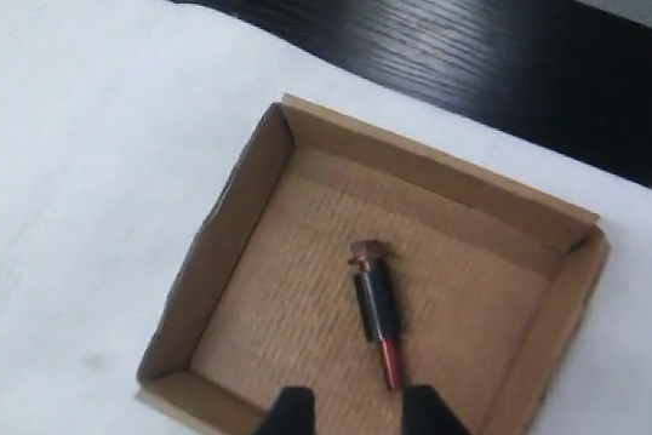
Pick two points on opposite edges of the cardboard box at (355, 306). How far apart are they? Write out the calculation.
True size ≈ 16.5 cm
Endpoints: (198, 233), (542, 393)
Size in the image = sqrt((542 - 198)^2 + (393 - 233)^2) = 379 px
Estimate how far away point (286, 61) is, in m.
0.31
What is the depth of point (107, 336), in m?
0.31
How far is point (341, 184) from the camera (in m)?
0.30
